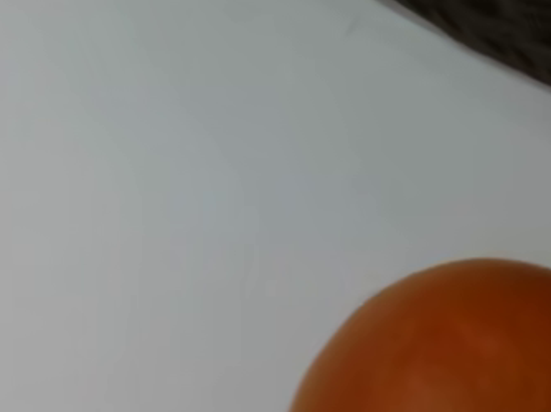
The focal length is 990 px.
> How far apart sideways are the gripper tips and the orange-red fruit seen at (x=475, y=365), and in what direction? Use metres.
Right by 0.02 metres
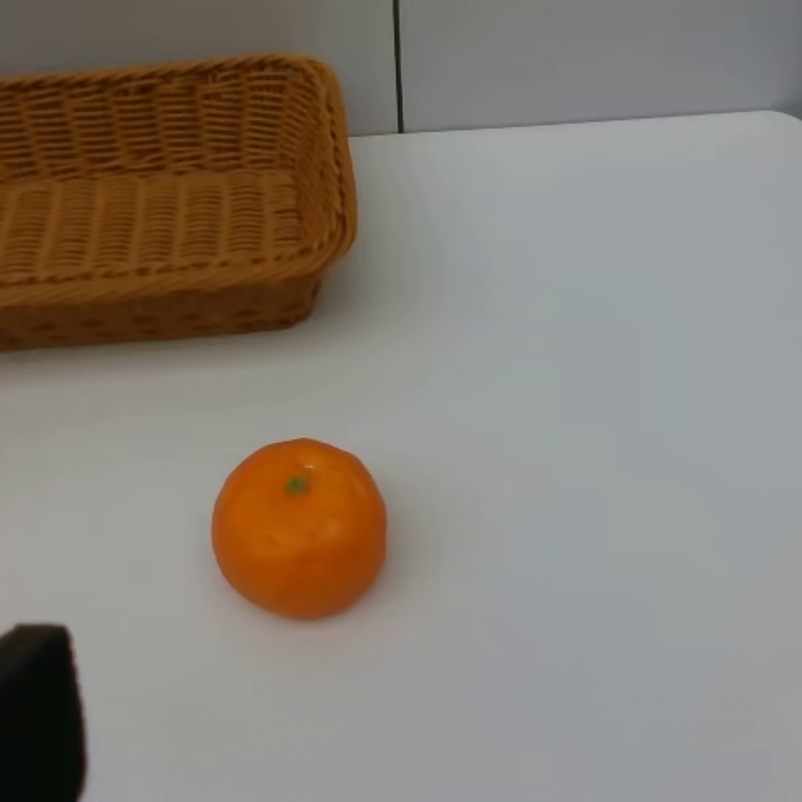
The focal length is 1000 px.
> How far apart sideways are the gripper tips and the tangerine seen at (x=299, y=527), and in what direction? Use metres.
Left by 0.06 metres
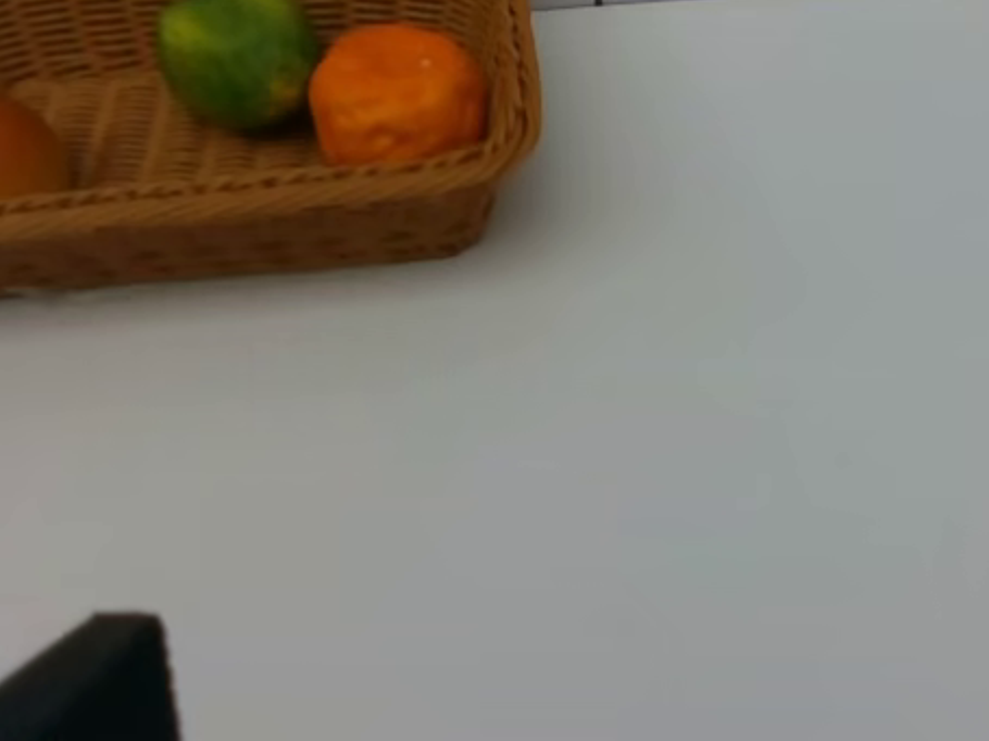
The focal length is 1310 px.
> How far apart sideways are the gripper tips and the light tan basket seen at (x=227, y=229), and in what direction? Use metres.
Left by 0.15 metres
